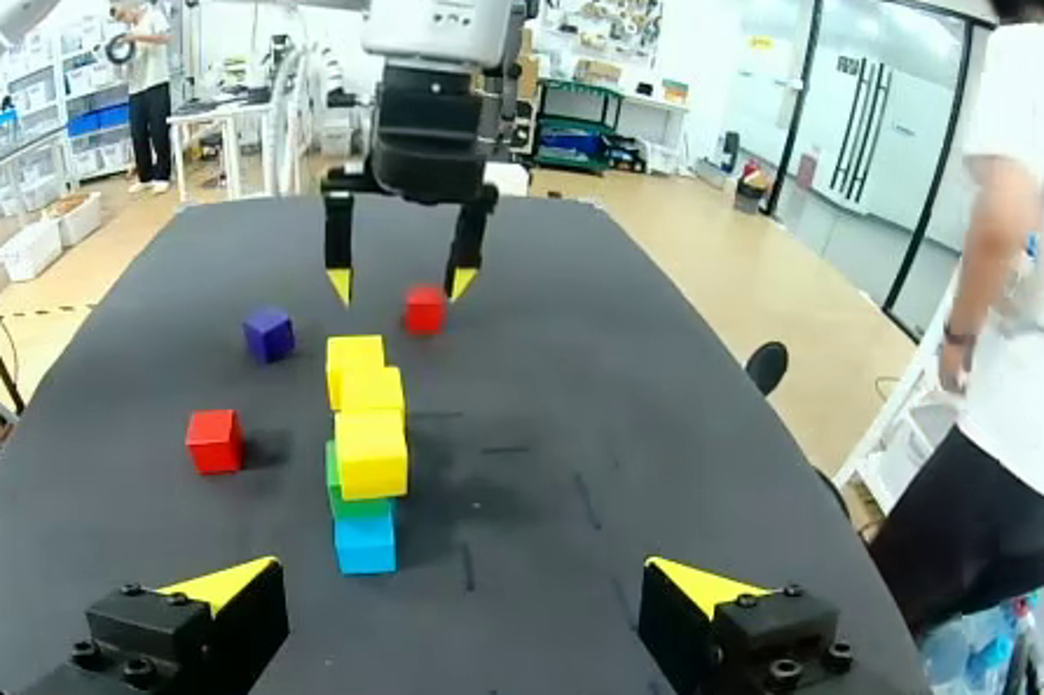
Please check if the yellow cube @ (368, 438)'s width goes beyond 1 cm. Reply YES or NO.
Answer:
YES
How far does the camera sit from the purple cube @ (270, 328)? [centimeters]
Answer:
Roughly 36.7 cm from the viewpoint.
